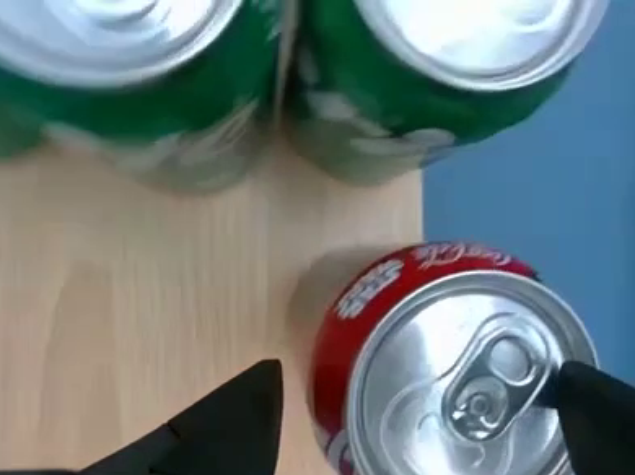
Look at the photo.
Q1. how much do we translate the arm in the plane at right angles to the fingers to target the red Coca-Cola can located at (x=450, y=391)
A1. right 0.003 metres / down 0.000 metres

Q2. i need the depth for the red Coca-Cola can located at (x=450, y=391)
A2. 0.107 metres

